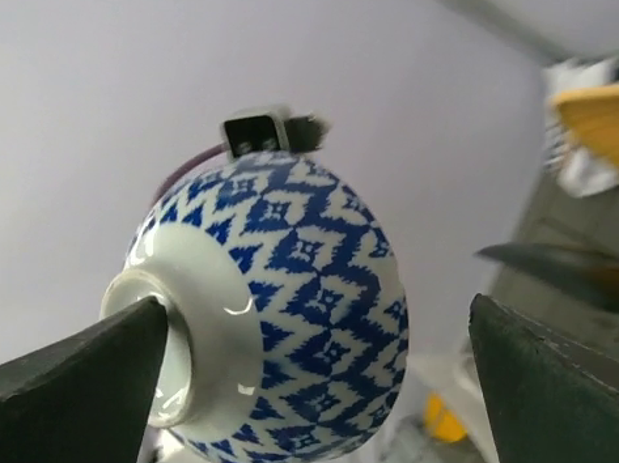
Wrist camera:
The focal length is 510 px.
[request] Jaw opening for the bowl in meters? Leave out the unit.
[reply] 0.075
